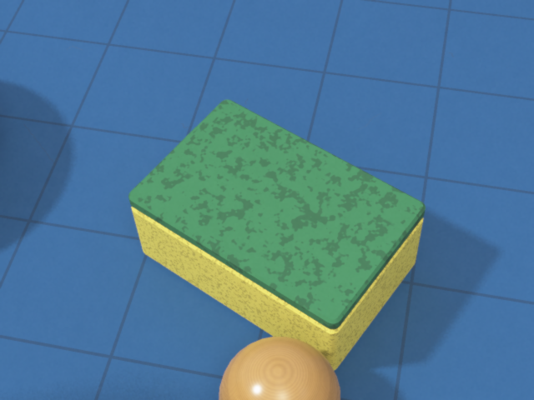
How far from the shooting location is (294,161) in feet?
1.072

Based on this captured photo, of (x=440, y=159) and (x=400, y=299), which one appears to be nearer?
(x=400, y=299)

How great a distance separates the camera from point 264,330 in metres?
0.327

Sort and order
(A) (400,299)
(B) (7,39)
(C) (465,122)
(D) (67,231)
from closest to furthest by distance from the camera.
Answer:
(A) (400,299) < (D) (67,231) < (C) (465,122) < (B) (7,39)

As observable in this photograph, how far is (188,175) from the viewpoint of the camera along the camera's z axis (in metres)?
0.325

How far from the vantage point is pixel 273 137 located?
0.334 m

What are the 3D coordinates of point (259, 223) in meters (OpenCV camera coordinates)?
(-0.002, 0.008, 0.311)

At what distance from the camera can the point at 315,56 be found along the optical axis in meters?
0.412

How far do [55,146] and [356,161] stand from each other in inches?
5.11

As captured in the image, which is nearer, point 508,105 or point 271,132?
point 271,132

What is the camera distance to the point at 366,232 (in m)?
0.307

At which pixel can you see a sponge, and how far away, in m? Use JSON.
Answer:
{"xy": [278, 228], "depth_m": 0.309}

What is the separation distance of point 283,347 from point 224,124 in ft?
0.315

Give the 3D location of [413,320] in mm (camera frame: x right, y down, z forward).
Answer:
(54, 45, 330)

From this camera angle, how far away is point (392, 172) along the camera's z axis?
371 millimetres

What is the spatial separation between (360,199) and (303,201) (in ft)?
0.066

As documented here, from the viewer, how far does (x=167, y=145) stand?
0.384 metres

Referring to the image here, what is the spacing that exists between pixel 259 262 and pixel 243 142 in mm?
53
